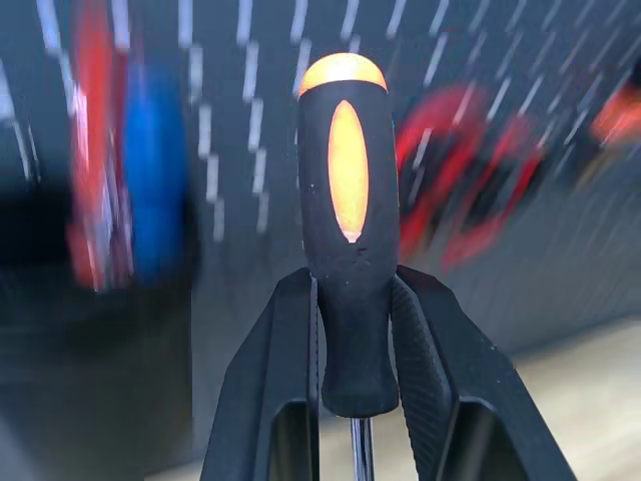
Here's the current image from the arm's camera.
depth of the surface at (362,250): 8.8 centimetres
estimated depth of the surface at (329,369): 9.5 centimetres
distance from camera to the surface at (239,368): 6.6 centimetres
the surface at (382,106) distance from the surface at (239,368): 6.5 centimetres
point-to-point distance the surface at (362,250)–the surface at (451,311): 2.3 centimetres
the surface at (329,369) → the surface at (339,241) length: 3.1 centimetres
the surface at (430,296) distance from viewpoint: 7.9 centimetres
